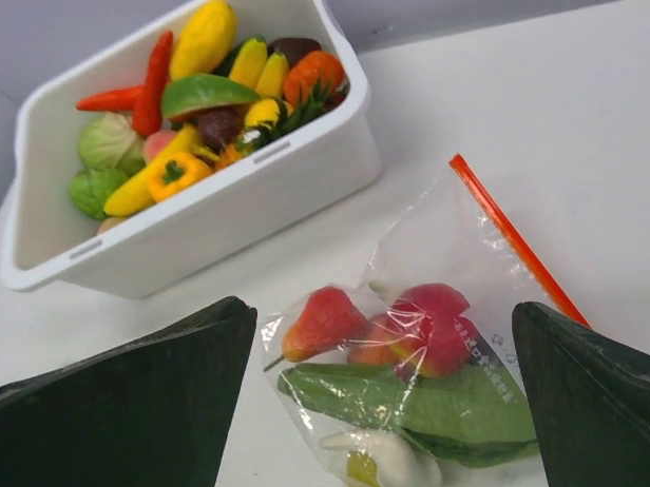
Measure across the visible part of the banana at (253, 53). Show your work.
True span ≈ 6.3 cm
Endpoints: (240, 84), (261, 37)
Span in pixels = √((261 - 240)² + (84 - 37)²) = 51 px
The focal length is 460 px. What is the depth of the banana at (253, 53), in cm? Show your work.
Distance from the camera = focal length × true span / span in pixels = 460 × 6.3 / 51 = 56.8 cm
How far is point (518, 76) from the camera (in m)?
0.557
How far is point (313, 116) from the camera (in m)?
0.451
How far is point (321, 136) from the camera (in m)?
0.413
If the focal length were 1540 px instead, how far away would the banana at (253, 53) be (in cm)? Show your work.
Distance from the camera = focal length × true span / span in pixels = 1540 × 6.3 / 51 = 190.2 cm
